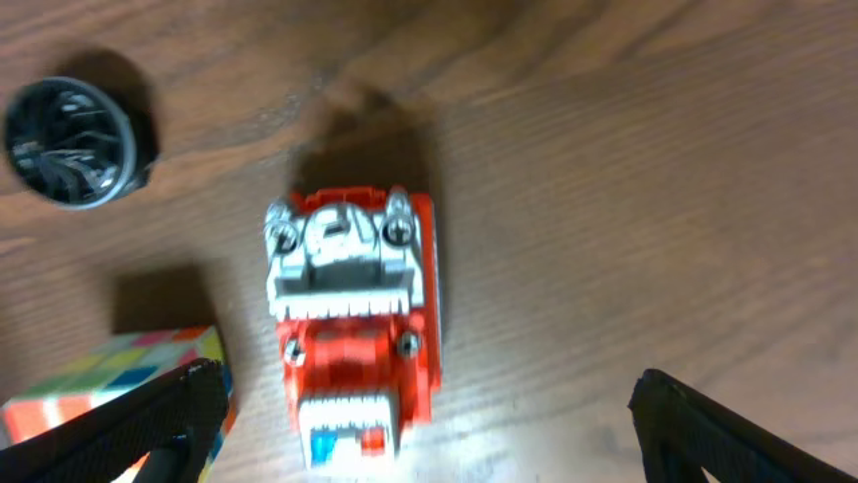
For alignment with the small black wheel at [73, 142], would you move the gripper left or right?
Left
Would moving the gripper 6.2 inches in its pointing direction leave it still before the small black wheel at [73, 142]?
No
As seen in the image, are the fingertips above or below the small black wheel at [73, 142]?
Below
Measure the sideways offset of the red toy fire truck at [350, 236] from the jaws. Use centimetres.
Left: 2.5 centimetres
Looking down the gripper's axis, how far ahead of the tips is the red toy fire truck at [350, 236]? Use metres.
About 0.062 metres
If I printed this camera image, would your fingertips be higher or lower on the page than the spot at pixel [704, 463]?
Higher
